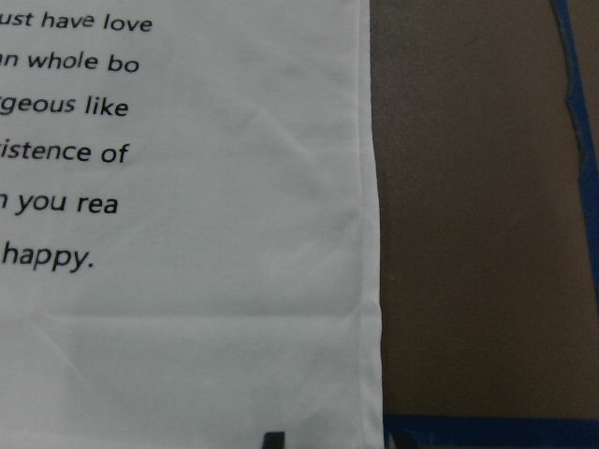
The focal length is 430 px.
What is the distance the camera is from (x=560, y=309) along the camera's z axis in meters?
0.170

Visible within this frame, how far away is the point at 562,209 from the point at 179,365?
168 millimetres

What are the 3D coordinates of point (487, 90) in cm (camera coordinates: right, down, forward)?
(8.6, -6.1, 19.9)

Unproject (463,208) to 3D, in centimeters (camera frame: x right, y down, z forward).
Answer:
(6.8, -0.6, 18.1)

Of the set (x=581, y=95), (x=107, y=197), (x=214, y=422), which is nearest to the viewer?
(x=214, y=422)

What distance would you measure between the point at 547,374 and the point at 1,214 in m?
0.223

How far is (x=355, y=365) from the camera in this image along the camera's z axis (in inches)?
6.33

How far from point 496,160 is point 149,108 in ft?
0.504

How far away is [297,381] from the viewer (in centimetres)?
15.9

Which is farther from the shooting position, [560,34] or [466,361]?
[560,34]

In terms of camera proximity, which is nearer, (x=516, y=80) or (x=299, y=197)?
(x=299, y=197)

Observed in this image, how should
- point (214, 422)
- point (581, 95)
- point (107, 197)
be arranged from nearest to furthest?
point (214, 422) < point (107, 197) < point (581, 95)

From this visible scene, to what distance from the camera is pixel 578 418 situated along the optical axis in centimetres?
15.8

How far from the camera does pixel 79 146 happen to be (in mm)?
184

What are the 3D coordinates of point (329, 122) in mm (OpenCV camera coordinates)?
(13, -45, 191)

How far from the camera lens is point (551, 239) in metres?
0.178

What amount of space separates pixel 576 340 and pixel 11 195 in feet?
0.763

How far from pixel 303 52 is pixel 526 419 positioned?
6.97 inches

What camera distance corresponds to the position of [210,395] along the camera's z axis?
0.157 m

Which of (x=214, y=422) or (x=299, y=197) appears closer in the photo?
(x=214, y=422)

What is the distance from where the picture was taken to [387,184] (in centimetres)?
18.4

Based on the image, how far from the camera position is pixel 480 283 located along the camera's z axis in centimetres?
17.2

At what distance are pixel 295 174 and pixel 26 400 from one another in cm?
13.1
